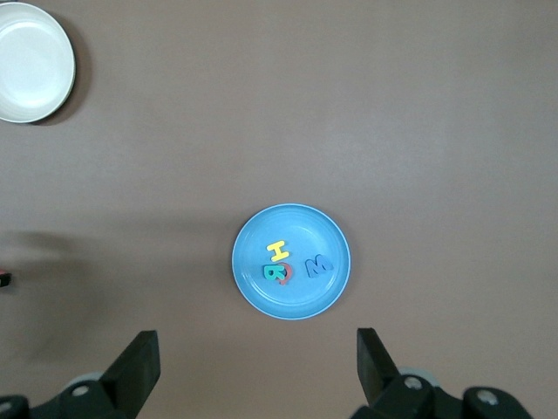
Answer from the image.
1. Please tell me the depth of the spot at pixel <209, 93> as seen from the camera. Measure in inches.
22.7 inches
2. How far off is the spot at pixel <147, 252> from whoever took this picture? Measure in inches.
23.8 inches
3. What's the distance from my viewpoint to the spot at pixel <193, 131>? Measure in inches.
22.9 inches
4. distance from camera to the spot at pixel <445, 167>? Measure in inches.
21.9 inches
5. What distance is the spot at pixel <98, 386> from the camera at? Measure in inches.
4.2 inches
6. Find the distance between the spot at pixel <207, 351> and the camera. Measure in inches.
24.0 inches
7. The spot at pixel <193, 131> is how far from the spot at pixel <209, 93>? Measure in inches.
2.7 inches
